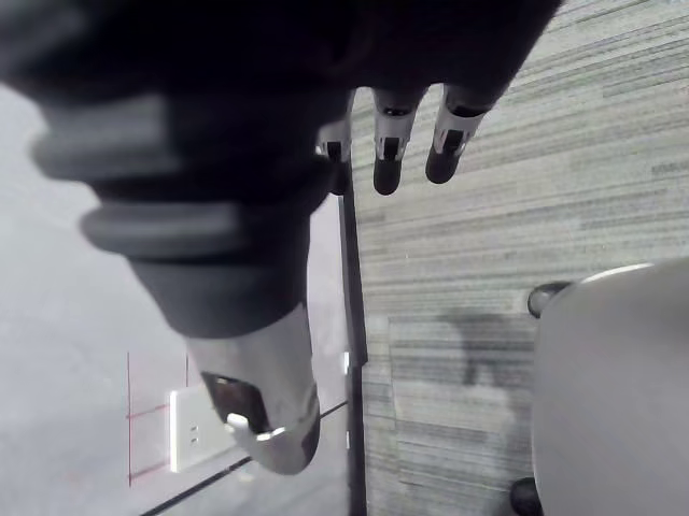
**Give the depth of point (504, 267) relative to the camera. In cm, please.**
Somewhere near 58.5 centimetres.

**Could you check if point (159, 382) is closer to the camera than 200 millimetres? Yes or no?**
no

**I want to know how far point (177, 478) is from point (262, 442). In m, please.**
0.359 metres

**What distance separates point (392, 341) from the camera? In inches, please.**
Somewhere near 26.7 inches.

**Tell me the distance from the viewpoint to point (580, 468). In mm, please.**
The camera is 153 millimetres from point (580, 468).

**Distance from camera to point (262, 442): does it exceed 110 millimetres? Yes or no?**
no

